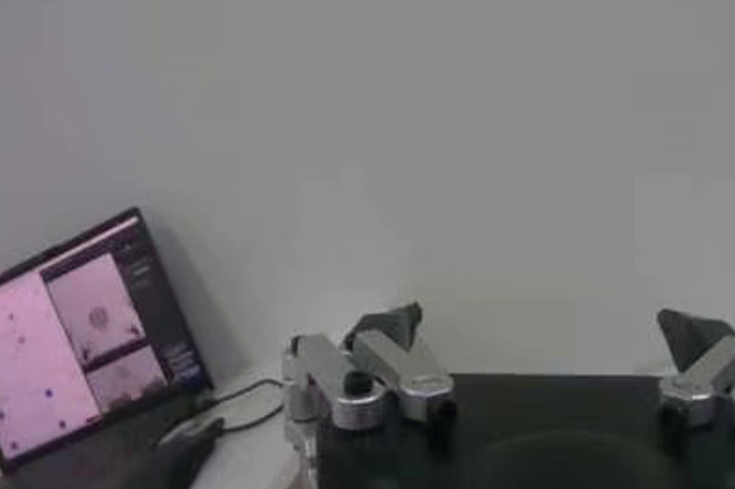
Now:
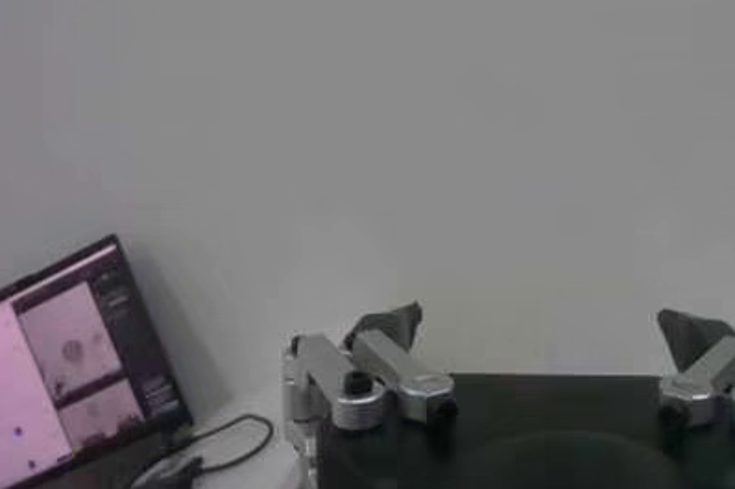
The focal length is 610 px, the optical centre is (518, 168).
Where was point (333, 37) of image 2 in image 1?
[346, 16]
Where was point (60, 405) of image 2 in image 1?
[87, 369]
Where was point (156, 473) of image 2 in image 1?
[181, 432]
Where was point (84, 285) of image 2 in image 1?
[107, 255]
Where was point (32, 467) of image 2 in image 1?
[62, 427]
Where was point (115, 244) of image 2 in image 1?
[137, 216]
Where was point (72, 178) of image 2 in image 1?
[95, 152]
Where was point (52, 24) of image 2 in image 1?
[73, 2]
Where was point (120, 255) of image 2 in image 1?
[142, 227]
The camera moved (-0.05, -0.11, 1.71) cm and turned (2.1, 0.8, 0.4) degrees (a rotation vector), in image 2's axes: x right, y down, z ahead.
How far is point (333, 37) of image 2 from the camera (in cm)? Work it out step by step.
In image 1: (346, 16)
Lens distortion: small
Without the rotation = (346, 16) rotated by (-2.1, -0.8, -0.4) degrees = (337, 40)
Parallax in x = 337 - 333 = 4 px, too small to triangulate
Estimated depth ≈ 68.7 cm
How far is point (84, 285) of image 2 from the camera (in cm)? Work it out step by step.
In image 1: (107, 255)
Lens distortion: small
Without the rotation = (107, 255) rotated by (-2.1, -0.8, -0.4) degrees = (93, 282)
Parallax in x = 93 - 84 = 9 px, too small to triangulate
Estimated depth ≈ 73.6 cm
